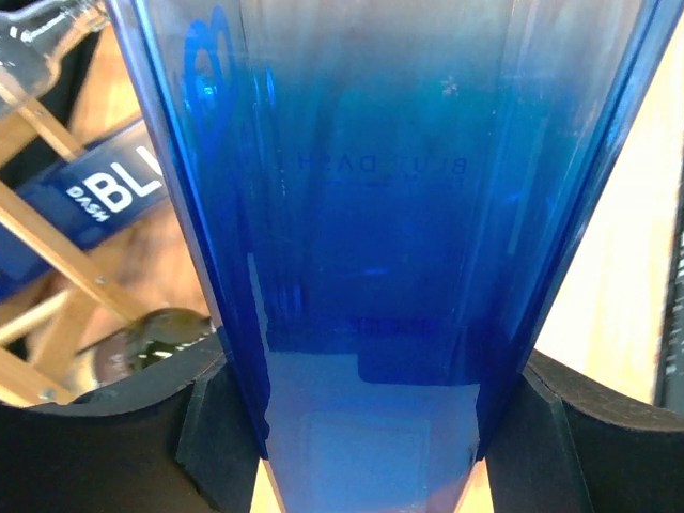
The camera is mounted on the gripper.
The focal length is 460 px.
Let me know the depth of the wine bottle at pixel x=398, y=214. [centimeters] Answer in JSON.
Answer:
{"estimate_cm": 6.6}
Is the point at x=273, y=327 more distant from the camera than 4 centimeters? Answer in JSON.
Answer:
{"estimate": true}
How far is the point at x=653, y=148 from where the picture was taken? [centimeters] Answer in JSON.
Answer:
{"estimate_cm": 32.9}
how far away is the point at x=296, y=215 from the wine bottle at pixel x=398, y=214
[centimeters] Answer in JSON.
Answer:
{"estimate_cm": 1.5}
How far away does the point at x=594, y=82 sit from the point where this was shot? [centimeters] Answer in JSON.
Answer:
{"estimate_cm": 5.4}
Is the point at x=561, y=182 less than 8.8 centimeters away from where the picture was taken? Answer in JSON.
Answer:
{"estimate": true}
